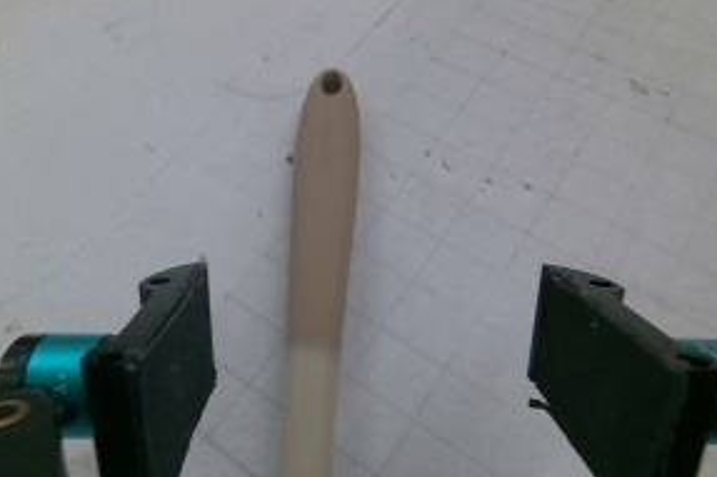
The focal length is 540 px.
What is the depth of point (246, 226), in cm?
19.6
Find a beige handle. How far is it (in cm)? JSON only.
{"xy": [328, 128], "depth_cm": 20.6}
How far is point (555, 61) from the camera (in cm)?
23.0
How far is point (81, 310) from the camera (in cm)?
18.3
